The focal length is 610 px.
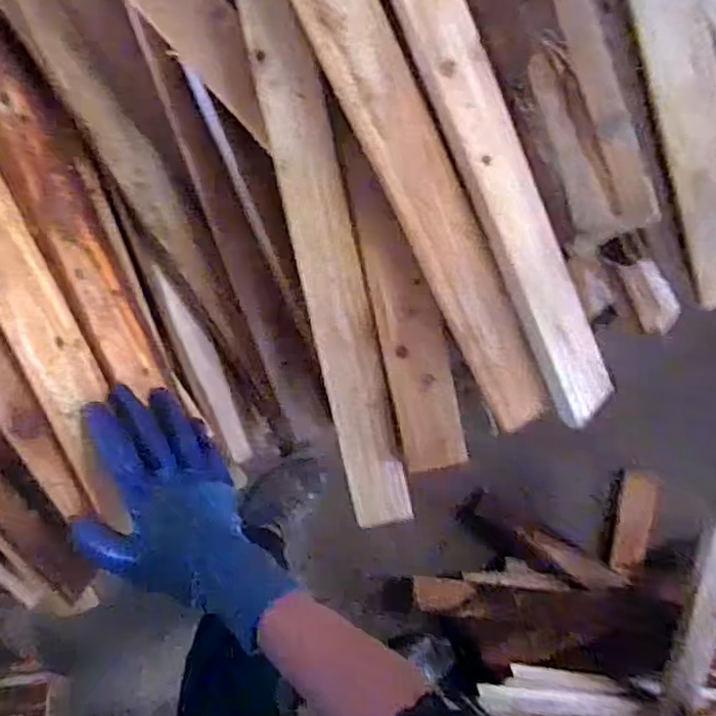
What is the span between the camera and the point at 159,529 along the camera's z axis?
0.448 meters

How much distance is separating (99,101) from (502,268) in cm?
36.7

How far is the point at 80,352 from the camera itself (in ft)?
1.522

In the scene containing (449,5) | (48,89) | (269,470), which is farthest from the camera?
(269,470)

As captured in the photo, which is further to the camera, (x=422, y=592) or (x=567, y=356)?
(x=422, y=592)

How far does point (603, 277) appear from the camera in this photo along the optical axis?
57.8 cm

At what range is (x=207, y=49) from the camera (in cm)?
45.3

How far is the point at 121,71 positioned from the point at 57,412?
0.302 meters

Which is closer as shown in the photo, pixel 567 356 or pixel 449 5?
pixel 449 5

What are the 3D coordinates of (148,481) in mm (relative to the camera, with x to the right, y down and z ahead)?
(-160, 93, 447)

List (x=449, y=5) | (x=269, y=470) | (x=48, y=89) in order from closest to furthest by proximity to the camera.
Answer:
(x=449, y=5) → (x=48, y=89) → (x=269, y=470)

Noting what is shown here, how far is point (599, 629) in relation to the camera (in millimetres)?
987

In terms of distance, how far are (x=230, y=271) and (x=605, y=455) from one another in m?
0.777

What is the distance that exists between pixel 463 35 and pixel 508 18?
0.057m

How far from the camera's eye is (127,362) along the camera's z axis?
49.2 cm

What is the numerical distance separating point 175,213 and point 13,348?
183mm

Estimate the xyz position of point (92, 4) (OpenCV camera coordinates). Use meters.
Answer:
(-0.226, -0.302, 0.484)

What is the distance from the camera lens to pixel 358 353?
52.5 centimetres

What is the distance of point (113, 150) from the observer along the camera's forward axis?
506mm

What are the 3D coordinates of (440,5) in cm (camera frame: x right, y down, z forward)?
(5.5, -24.7, 43.4)

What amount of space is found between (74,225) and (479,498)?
0.779m

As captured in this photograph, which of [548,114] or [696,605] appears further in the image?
[696,605]

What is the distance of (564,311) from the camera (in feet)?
1.729
